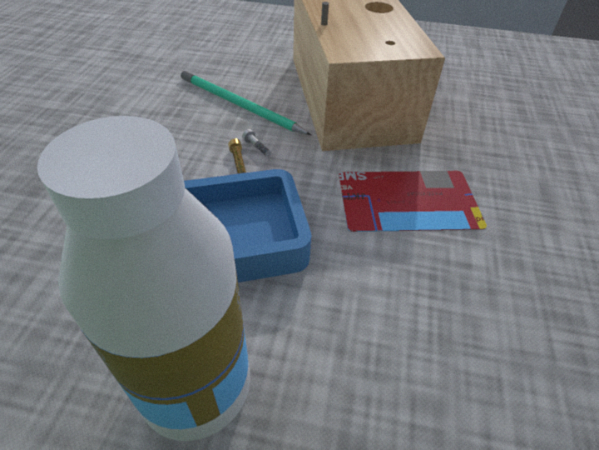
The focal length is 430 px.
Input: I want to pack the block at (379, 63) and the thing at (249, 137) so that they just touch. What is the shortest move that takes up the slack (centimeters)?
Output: 3.7 centimetres
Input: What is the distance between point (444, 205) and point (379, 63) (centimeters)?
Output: 9.8 centimetres
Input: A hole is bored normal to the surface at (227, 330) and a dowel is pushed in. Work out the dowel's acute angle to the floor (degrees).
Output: 0°
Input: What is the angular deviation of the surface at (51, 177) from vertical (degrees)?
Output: 90°
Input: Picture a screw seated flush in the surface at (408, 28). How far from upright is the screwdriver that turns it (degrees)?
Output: 0°
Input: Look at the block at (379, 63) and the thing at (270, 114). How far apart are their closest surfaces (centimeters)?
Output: 0.5 centimetres
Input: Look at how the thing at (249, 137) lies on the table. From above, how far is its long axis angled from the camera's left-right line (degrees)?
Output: 53°
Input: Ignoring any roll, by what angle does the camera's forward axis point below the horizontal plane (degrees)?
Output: 47°
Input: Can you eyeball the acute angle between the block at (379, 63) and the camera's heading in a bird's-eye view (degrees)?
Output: 11°
